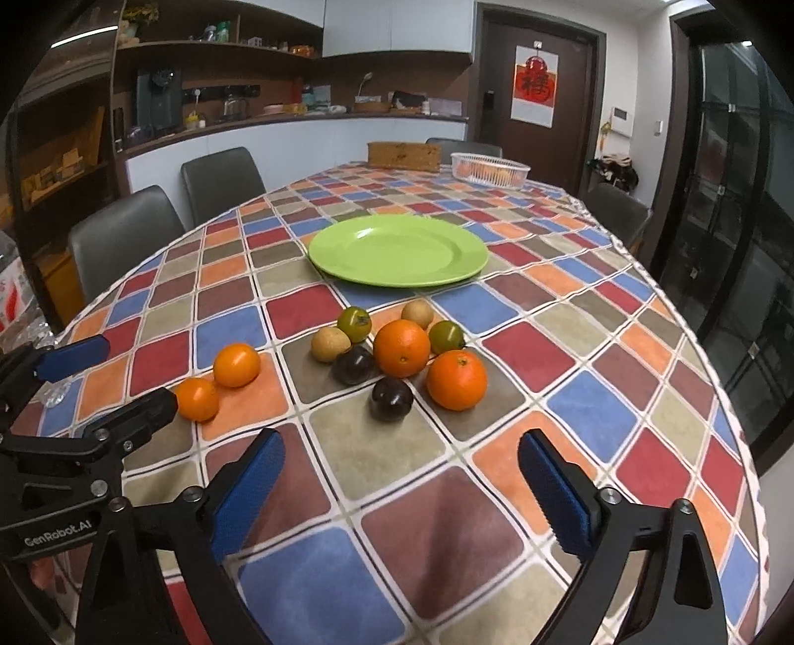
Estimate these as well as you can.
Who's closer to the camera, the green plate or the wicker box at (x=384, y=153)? It looks like the green plate is nearer.
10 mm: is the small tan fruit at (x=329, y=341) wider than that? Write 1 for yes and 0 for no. 1
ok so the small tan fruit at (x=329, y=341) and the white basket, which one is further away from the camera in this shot I think the white basket.
